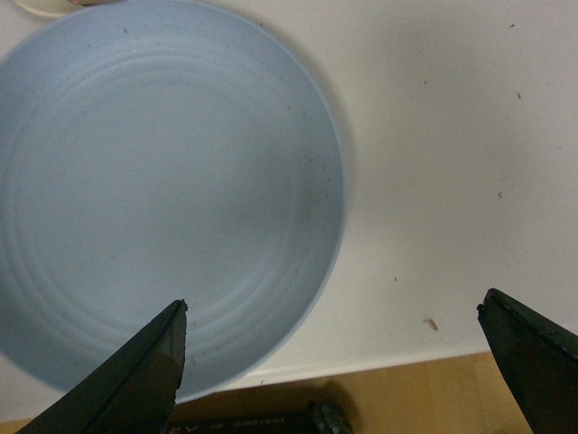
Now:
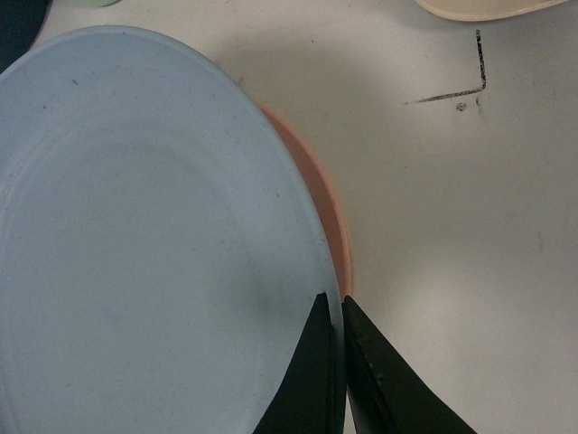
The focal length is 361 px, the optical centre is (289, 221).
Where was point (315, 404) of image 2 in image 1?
on the gripper
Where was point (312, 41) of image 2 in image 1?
out of view
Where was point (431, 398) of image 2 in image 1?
on the gripper
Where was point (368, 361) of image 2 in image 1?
on the gripper
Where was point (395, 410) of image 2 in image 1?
on the gripper
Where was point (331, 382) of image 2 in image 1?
on the gripper
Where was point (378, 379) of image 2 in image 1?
on the gripper
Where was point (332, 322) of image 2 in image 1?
on the gripper
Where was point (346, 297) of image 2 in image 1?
on the gripper
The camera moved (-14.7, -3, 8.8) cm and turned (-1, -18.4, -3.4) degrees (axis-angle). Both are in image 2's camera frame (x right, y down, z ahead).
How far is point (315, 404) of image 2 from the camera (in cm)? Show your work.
Match in image 1: it moves with the camera, so can't triangulate
Estimated depth ~ 6.6 cm
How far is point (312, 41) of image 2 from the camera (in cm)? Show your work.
Match in image 1: out of view, so can't triangulate
Estimated depth ~ 21.8 cm
